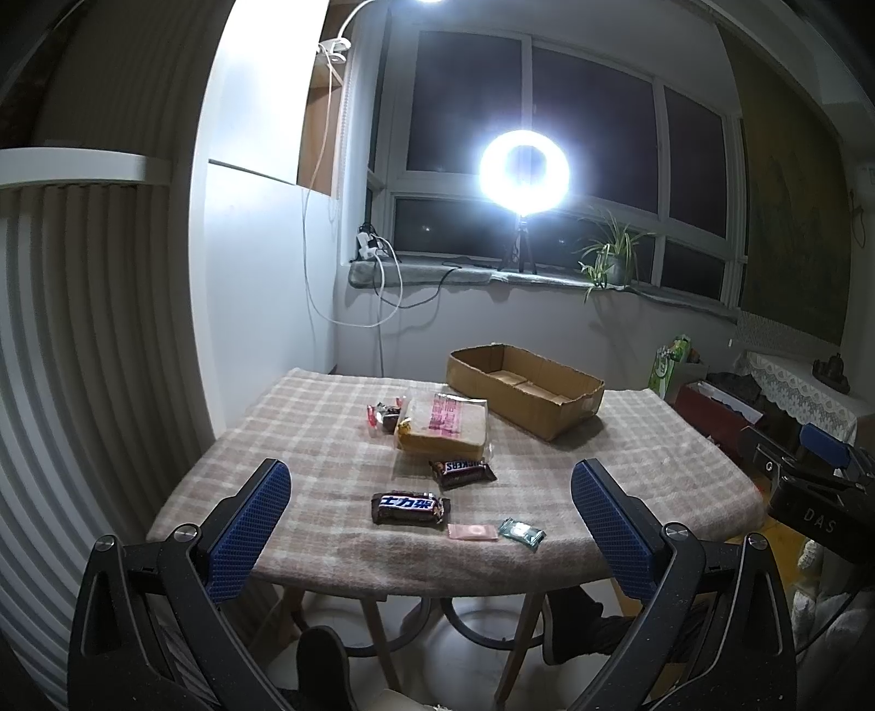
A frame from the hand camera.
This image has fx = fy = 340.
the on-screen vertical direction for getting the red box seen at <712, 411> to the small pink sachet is down
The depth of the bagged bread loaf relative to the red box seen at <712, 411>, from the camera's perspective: closer.
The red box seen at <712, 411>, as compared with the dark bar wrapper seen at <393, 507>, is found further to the right in the image.
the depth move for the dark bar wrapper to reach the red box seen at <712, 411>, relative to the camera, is farther
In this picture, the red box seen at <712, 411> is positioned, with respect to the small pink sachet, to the right.
